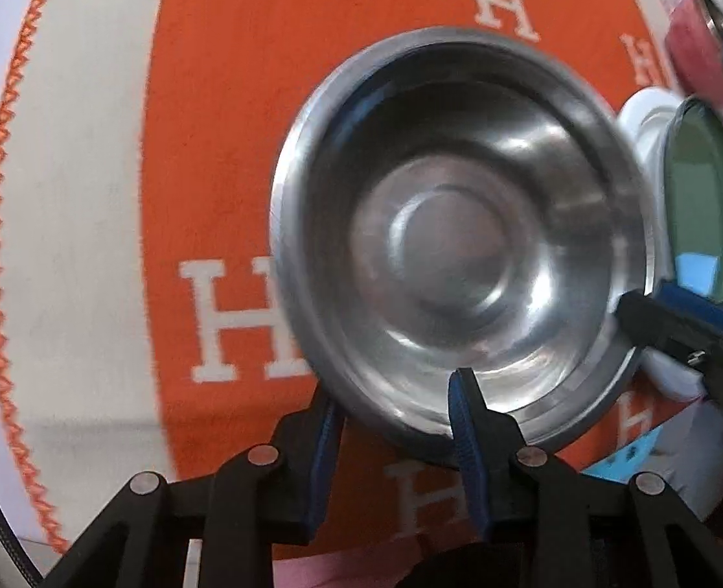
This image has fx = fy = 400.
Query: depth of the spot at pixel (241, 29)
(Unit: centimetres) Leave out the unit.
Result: 14.2
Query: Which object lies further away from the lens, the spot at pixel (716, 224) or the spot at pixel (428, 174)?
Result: spot at pixel (716, 224)
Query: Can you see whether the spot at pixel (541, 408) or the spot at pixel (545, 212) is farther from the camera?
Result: spot at pixel (545, 212)
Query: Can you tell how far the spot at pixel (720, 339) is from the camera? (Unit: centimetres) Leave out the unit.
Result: 9.1
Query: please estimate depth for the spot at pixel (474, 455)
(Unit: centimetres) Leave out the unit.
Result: 7.9
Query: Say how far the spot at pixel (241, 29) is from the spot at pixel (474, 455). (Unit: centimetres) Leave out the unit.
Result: 18.1
